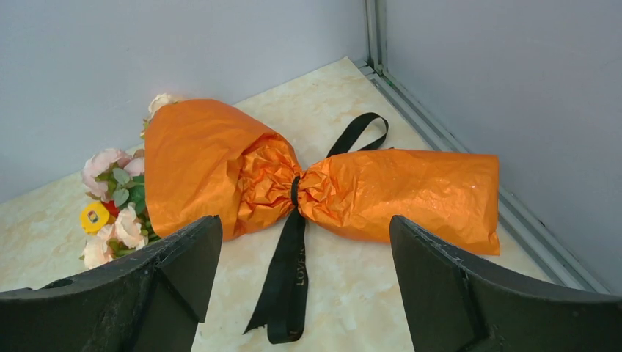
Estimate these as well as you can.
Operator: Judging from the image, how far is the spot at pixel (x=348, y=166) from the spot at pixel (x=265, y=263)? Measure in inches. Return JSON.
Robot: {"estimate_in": 6.4}
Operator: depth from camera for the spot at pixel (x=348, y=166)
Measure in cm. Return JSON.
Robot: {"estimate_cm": 38.4}
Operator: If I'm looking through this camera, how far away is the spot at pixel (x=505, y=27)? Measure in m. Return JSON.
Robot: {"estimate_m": 0.329}
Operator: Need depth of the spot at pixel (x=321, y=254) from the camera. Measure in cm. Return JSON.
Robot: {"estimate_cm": 40.0}
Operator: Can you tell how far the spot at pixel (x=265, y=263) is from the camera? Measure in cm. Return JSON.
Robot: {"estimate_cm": 40.9}
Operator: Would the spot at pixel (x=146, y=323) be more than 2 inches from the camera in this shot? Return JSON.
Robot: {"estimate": true}
